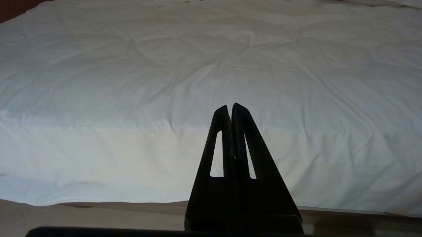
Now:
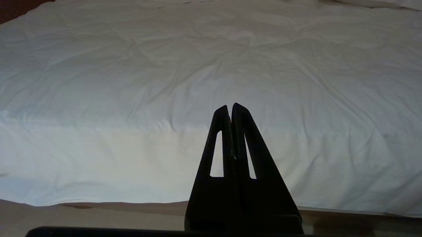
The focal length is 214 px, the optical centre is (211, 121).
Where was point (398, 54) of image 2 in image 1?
[399, 53]
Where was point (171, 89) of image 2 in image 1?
[170, 88]
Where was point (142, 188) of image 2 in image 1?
[142, 188]
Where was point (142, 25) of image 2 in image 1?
[142, 24]
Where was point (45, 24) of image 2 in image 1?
[45, 23]
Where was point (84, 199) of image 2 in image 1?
[84, 199]
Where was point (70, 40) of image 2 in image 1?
[69, 40]
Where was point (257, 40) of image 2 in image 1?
[257, 39]
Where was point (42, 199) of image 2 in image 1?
[42, 199]
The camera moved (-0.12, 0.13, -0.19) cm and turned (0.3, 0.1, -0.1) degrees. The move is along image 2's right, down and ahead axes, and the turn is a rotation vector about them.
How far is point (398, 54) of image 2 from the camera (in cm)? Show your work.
Same point in image 1: (399, 53)
Lens distortion: small
Corrected for the turn = (399, 53) rotated by (-0.3, -0.1, 0.1) degrees = (398, 55)
Disparity in y = 55 − 54 = 1 px, too small to triangulate
Depth ≈ 49.2 cm
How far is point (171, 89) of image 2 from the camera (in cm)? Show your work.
Same point in image 1: (170, 88)
Lens distortion: small
Corrected for the turn = (170, 88) rotated by (-0.3, -0.1, 0.1) degrees = (170, 89)
Disparity in x = 170 − 171 = -1 px, too small to triangulate
Depth ≈ 41.6 cm
